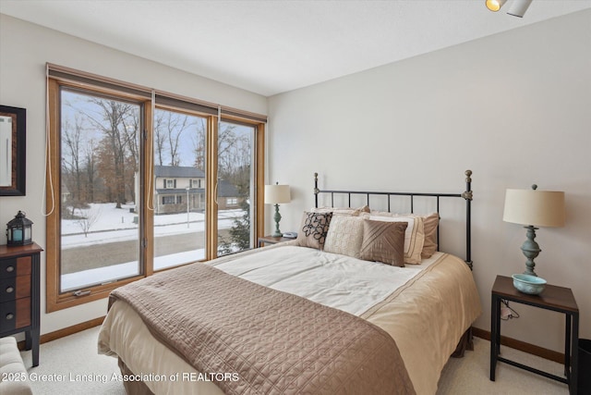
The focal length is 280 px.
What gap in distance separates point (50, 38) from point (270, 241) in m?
2.83

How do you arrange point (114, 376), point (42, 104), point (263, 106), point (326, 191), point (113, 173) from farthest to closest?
point (263, 106) > point (326, 191) > point (113, 173) > point (42, 104) > point (114, 376)

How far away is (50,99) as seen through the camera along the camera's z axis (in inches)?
96.0

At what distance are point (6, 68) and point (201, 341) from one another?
267cm

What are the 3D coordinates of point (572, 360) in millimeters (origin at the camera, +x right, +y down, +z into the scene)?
(1702, 1000, 1753)

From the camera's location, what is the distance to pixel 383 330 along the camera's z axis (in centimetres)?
128

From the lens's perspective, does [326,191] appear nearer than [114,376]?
No

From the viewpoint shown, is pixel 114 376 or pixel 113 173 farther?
pixel 113 173

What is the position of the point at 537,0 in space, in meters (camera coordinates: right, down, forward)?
(1.71, -1.39, 2.01)

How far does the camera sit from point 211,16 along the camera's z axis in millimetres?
2213

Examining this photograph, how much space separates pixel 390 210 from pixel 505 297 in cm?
131

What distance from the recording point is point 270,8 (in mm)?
2125

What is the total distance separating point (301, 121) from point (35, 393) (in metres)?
3.55

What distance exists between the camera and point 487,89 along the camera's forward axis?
2506 millimetres

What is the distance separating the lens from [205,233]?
371cm

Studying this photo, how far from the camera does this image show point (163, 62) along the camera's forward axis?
3.06 metres

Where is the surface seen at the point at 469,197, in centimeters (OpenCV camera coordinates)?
(152, 0, 249)

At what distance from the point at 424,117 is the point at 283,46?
1546mm

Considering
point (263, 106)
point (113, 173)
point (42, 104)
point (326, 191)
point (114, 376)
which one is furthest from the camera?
point (263, 106)

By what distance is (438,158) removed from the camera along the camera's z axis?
277 cm

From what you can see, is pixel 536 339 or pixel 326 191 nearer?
pixel 536 339

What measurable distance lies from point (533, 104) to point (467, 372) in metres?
2.14

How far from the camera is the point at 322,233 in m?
2.84
